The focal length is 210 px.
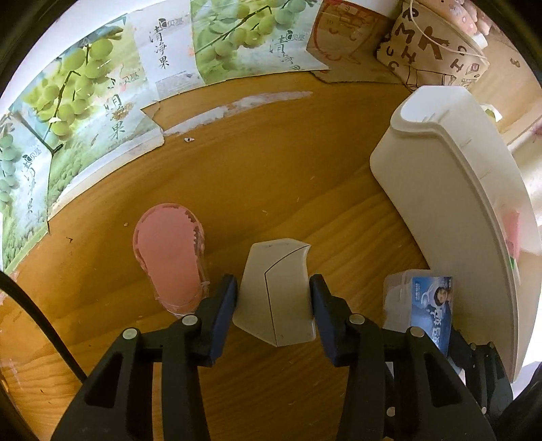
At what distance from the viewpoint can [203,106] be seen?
165mm

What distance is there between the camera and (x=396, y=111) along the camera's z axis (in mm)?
110

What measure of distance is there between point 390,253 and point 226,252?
0.415 ft

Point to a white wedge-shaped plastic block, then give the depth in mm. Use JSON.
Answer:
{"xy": [276, 291], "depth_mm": 105}

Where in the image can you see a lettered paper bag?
(430,44)

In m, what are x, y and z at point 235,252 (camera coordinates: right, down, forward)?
(-0.023, 0.016, 0.133)

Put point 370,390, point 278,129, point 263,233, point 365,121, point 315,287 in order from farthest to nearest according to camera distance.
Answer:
point 365,121
point 278,129
point 263,233
point 315,287
point 370,390

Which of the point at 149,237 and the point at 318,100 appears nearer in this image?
the point at 149,237

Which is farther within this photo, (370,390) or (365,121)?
(365,121)

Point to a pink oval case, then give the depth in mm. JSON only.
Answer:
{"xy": [170, 257], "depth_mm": 111}

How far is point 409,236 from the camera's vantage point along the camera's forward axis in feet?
0.506

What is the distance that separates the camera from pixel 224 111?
0.541ft

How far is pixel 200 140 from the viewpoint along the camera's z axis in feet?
0.502

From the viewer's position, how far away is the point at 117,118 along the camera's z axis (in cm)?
15.1

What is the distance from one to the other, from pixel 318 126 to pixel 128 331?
20.3 centimetres

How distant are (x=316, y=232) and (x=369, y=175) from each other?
0.077 meters

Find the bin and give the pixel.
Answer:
(450, 203)

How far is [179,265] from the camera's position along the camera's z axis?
11.1cm

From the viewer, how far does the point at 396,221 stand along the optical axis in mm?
156

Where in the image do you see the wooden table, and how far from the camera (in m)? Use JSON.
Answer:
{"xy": [271, 176], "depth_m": 0.152}

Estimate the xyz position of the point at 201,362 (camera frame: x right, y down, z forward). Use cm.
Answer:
(-2.6, 5.1, 6.3)

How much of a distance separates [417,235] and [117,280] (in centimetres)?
23.5
